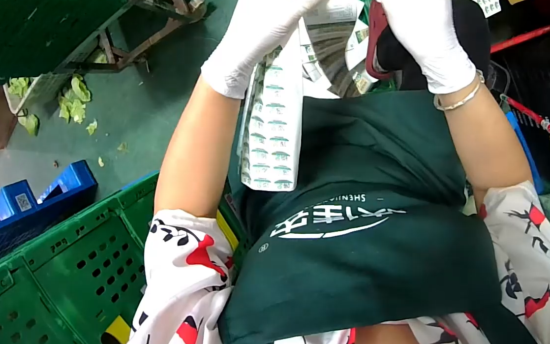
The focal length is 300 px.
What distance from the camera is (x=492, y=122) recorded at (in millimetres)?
251

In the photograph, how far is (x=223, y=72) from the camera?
0.905 ft

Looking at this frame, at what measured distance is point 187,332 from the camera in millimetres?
212

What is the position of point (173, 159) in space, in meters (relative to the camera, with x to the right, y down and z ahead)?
(-0.115, -0.012, 0.332)

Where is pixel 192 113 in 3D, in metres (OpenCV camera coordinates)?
(-0.086, -0.059, 0.305)

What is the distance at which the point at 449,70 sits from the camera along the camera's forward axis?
0.230 metres

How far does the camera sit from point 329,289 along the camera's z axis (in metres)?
0.219

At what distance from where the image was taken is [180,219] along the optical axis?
33.7 cm

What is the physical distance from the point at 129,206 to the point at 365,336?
1.386 ft

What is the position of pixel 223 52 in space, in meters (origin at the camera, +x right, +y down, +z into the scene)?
(-0.051, -0.114, 0.274)

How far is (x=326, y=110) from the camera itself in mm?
497

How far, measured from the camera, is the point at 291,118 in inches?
12.79

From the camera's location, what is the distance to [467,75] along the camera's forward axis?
231mm

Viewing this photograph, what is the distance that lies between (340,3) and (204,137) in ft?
0.648
